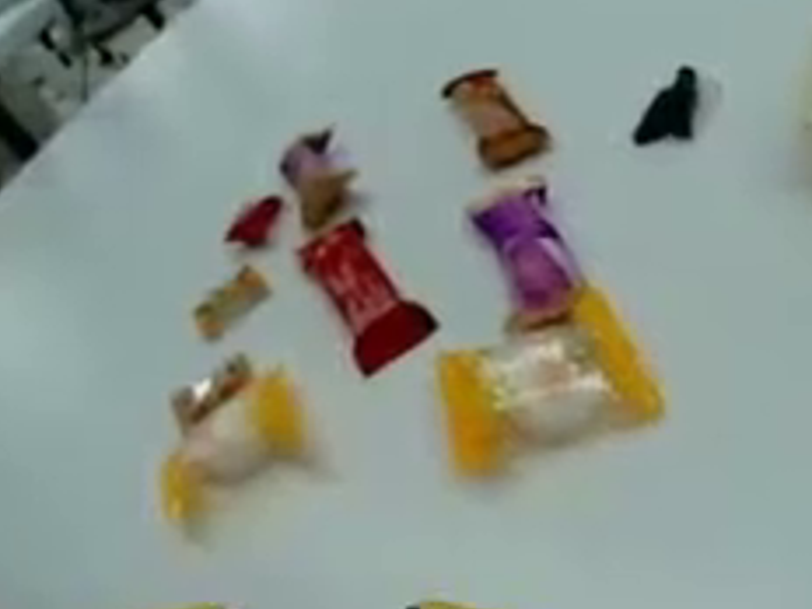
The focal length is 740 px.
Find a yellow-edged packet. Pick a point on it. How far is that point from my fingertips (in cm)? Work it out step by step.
Where the fingertips would meet: at (382, 568), depth: about 12.8 cm
Yellow-edged packet: at (568, 379), depth: about 23.4 cm
Forward = object depth - fingertip depth = 23.4 - 12.8 = 10.6 cm
Right of the fingertips: about 7.0 cm
Down from the fingertips: about -1.8 cm
Straight-line distance = sqrt(forward^2 + right^2 + down^2) = sqrt(10.6^2 + 7.0^2 + (-1.8)^2) = 12.8 cm
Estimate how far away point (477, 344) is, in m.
0.287
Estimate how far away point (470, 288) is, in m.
0.312
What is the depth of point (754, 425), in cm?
20.2
